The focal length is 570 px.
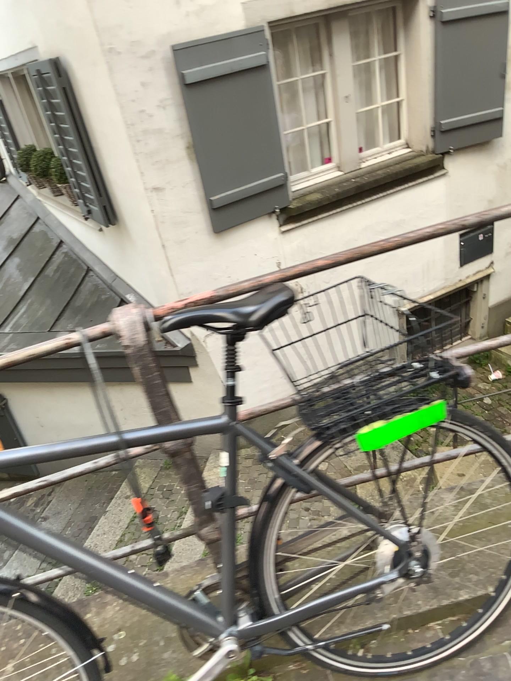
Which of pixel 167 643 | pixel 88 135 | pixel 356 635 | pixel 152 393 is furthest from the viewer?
pixel 88 135

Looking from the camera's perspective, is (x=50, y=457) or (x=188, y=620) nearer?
(x=50, y=457)

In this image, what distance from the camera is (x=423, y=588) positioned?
5.09 feet

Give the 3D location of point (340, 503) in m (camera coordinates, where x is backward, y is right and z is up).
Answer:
(-1.24, 0.18, -0.36)

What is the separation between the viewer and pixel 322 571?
4.92ft

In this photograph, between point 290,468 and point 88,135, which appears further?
point 88,135

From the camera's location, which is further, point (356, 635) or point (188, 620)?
point (356, 635)

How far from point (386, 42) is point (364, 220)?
1.38 meters

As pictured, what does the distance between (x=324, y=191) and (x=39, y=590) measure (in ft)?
12.3

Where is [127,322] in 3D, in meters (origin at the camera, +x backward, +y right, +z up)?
(-1.17, -0.27, 0.03)

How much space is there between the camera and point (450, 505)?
1.78 metres

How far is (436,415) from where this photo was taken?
1.06m

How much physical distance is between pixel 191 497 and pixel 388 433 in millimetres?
555

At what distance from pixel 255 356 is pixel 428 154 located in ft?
7.13

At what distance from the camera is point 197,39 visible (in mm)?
3500

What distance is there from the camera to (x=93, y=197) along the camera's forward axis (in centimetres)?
460

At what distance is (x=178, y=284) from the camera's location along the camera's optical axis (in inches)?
169

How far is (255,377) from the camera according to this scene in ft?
15.2

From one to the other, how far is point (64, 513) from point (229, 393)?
4.05 m

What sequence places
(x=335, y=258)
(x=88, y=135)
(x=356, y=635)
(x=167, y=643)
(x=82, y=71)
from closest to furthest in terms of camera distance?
(x=335, y=258)
(x=356, y=635)
(x=167, y=643)
(x=82, y=71)
(x=88, y=135)

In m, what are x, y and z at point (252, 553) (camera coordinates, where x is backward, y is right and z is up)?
(-1.34, -0.01, -0.51)

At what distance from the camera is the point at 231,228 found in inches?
161

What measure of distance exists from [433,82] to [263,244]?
1.86 metres
